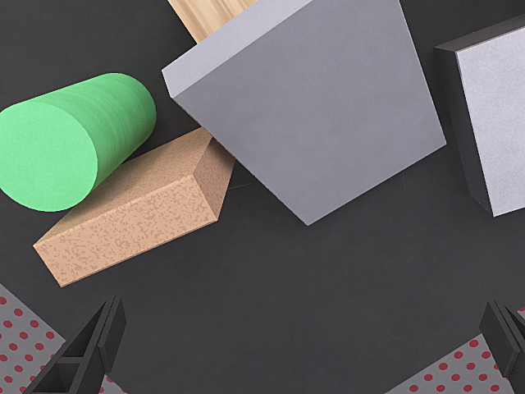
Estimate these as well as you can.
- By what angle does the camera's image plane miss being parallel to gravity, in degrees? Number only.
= 70
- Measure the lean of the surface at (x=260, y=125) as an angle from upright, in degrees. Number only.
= 52
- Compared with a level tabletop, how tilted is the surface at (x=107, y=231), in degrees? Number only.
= 0
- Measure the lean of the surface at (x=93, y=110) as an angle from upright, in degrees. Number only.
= 0
